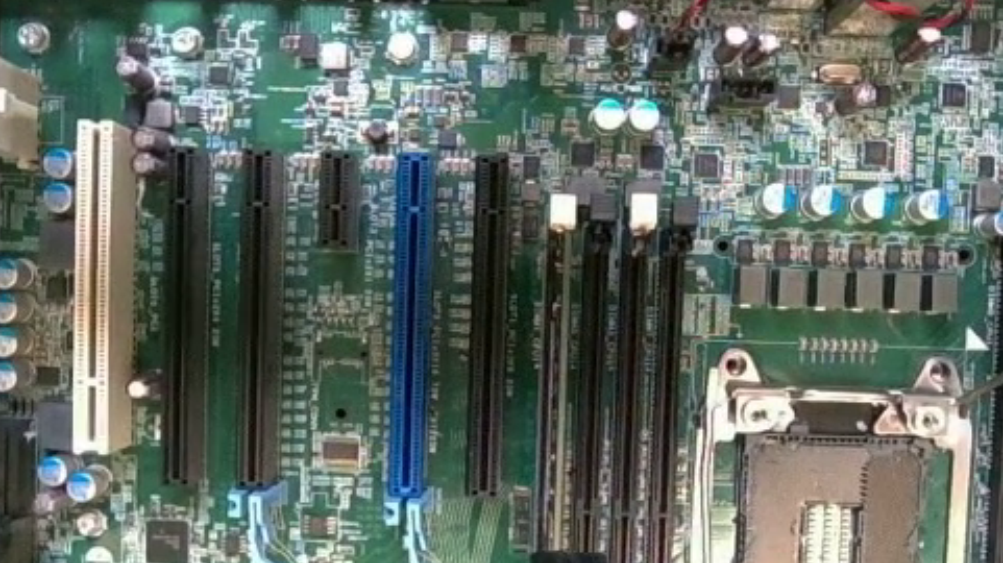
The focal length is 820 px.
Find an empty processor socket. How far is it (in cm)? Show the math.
Location: (830, 534)
Endpoints: (742, 534), (917, 545)
Size in the image = sqrt((917 - 742)^2 + (545 - 534)^2) = 175 px
True size: about 4.8 cm
Distance = focal length * true size / size in the image = 820 * 4.8 / 175 = 22.5 cm
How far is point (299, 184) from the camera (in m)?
0.22
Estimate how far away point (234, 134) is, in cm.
22.2
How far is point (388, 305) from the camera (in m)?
0.22
